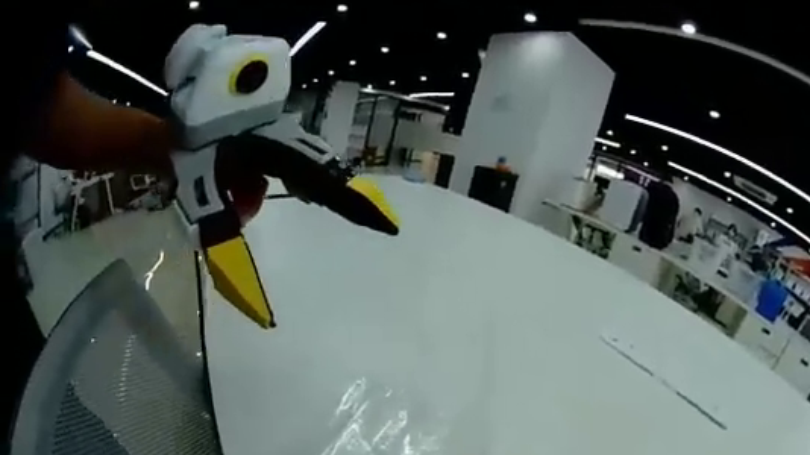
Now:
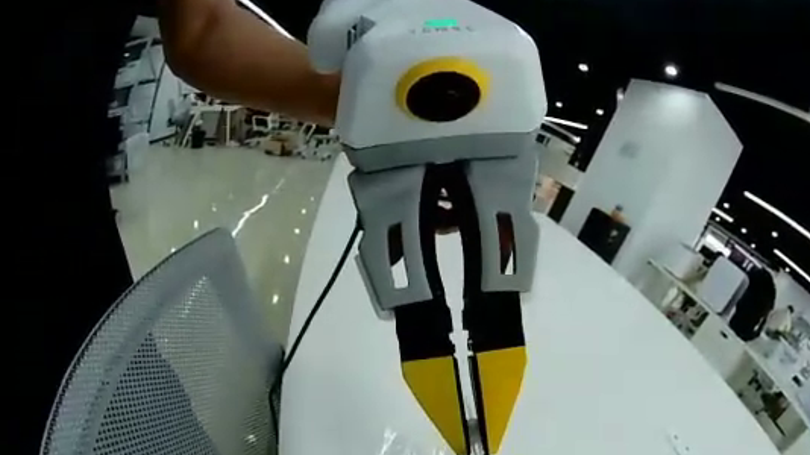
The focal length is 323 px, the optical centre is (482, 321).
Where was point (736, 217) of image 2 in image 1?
[622, 141]
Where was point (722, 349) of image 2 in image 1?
[640, 262]
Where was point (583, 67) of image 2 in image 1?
[441, 35]
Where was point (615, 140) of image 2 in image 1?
[485, 98]
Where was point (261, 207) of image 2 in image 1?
[161, 263]
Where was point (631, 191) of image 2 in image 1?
[511, 142]
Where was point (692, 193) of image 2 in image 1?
[572, 129]
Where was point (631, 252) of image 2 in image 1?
[525, 197]
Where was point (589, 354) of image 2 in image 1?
[504, 289]
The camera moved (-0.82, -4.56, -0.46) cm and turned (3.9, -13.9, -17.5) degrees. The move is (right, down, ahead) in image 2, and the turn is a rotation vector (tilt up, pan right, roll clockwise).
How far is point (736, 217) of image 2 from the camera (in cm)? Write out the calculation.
Same point in image 1: (622, 141)
Lens distortion: too large to triangulate
Depth: about 379.5 cm
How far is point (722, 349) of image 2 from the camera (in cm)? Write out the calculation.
Same point in image 1: (640, 262)
Lens distortion: too large to triangulate
Depth: about 188.1 cm
